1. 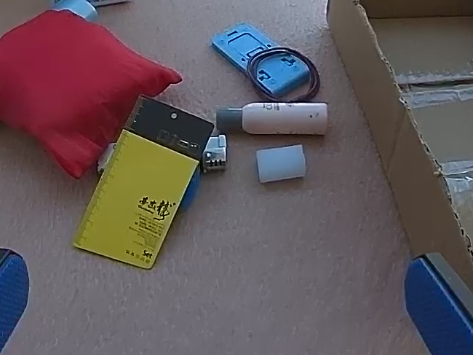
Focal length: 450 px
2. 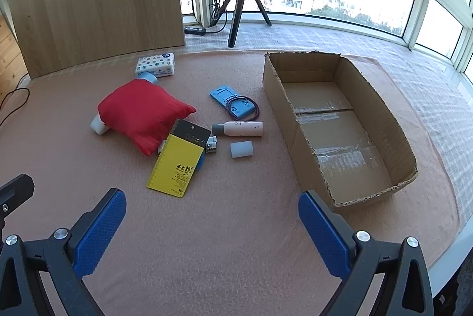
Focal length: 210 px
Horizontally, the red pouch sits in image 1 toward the left.
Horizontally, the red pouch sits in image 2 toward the left.
